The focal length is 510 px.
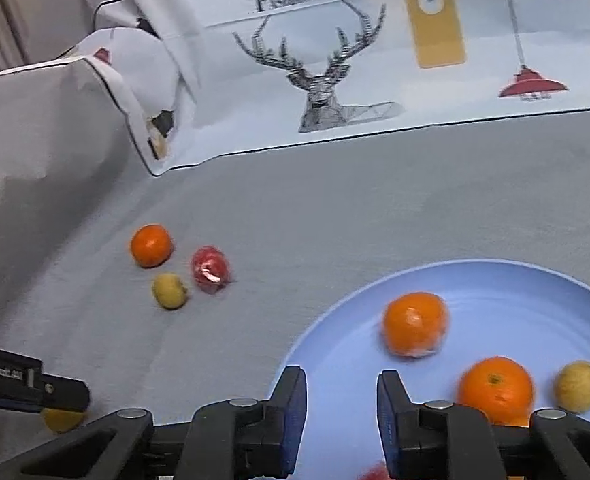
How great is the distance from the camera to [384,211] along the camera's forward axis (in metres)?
0.417

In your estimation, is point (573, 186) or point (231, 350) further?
point (573, 186)

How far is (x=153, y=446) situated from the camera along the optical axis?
0.088 m

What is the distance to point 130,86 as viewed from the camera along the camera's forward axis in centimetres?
58.4

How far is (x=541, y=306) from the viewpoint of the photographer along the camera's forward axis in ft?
0.891

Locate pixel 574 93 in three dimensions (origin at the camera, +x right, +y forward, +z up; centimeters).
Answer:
(31.1, 49.8, 17.0)

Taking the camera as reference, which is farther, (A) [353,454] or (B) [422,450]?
(A) [353,454]

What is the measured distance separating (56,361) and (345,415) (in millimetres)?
243

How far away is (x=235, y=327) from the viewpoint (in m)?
0.352

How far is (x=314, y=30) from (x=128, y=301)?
0.415 metres

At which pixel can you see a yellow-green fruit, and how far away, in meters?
(579, 385), 0.210 meters

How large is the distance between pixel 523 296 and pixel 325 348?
12.2 centimetres

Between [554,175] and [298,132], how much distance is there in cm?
30.7

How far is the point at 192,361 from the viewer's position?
334 millimetres

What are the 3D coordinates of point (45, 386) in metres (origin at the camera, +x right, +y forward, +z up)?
(-0.137, 0.246, -0.077)

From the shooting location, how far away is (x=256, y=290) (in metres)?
0.378

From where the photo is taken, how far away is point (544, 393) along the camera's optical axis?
231mm

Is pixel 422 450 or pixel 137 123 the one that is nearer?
pixel 422 450
